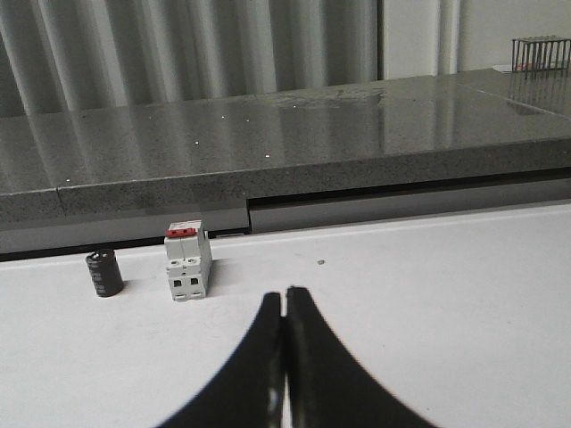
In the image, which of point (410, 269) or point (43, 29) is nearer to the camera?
point (410, 269)

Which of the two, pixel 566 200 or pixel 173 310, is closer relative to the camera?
pixel 173 310

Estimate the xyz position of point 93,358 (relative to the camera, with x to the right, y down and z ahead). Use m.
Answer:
(-0.172, 0.140, 0.403)

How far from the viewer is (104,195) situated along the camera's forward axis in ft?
1.817

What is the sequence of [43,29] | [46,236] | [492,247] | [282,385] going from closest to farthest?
[282,385]
[492,247]
[46,236]
[43,29]

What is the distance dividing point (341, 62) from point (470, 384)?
0.904 m

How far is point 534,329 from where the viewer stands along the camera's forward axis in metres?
0.383

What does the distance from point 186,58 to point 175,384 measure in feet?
2.950

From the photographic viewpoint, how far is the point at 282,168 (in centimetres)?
55.3

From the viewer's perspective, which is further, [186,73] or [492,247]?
[186,73]

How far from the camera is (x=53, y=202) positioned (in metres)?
0.554

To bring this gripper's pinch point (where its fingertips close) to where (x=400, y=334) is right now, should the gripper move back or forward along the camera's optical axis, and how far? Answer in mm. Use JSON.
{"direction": "forward", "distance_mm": 275}

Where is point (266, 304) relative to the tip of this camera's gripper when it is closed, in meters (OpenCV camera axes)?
(-0.007, -0.009, -0.015)

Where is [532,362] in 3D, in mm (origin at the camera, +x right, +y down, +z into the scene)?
(197, 125, 349)

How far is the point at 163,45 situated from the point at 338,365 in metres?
1.093

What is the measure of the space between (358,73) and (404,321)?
82.5cm

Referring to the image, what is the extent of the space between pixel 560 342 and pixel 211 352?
0.296 metres

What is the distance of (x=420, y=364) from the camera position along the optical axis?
0.358m

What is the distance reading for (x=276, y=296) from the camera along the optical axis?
11.5 cm

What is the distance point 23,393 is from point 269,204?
0.347m

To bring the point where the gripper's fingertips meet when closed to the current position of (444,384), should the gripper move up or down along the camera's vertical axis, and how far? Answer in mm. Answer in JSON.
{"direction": "down", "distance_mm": 106}

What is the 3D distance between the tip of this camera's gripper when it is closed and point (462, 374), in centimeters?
28.4

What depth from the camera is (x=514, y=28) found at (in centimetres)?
107.5

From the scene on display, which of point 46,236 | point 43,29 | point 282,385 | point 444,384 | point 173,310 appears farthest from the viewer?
point 43,29

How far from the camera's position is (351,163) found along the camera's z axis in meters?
0.554

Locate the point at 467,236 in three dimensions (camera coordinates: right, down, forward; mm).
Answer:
(226, 40, 540)

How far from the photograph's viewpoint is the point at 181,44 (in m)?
1.074
